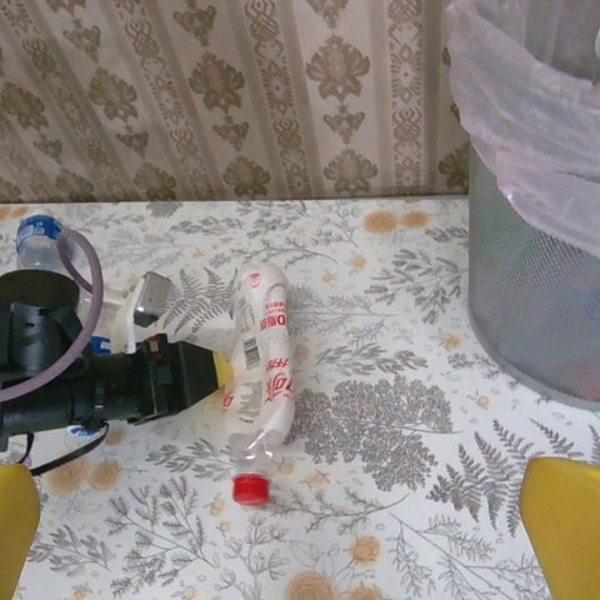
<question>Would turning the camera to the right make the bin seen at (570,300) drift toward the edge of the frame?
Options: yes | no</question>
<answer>no</answer>
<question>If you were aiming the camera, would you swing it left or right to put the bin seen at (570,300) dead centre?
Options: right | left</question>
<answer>right</answer>
